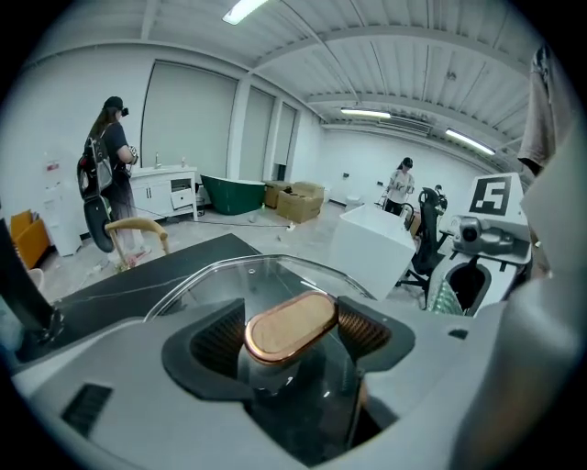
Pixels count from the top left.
Question: camera to the surface at (353, 156) distance pls
[feet] Reply in plain English.
Answer: It's about 13.1 feet away.

Question: In this picture, how far from the camera is the surface at (293, 174)? [feet] Reply in plain English.
Answer: It's roughly 12.9 feet from the lens.

Question: Not the pixel distance, the real one: how far is the surface at (366, 243) from the surface at (353, 156)? [feet] Reply in plain English.
Answer: Around 13.3 feet, point to point.

